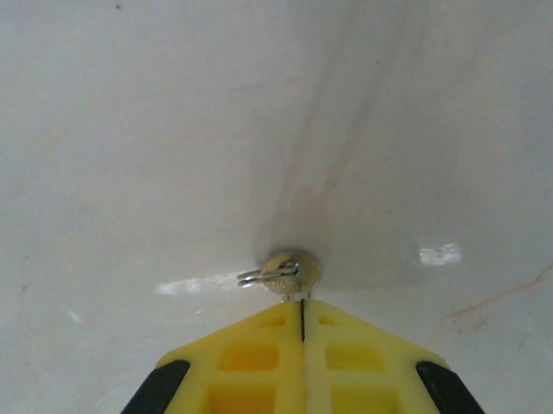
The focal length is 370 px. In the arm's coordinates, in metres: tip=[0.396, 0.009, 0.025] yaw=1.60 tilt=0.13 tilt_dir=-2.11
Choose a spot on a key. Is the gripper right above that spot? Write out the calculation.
Key: at (286, 273)
Going straight down, the gripper lands at: (306, 301)
Gap right in the image ≈ -0.006 m
Gap up in the image ≈ 0.008 m
Image right, in the arm's axes = (cos(yaw), sin(yaw)) = (cos(1.60), sin(1.60)) = (-0.029, 1.000)
Image up, in the arm's axes = (-sin(yaw), cos(yaw)) = (-1.000, -0.029)
Move = gap right · image right + gap up · image up = -0.006 · (-0.029, 1.000) + 0.008 · (-1.000, -0.029) = (-0.008, -0.006) m
Target = tip + move = (0.396, 0.009) + (-0.008, -0.006) = (0.388, 0.003) m
Distance to move = √((-0.008)² + (-0.006)²) = 0.010 m
Lined up (within 0.02 m)? 0.010 < 0.02, so yes
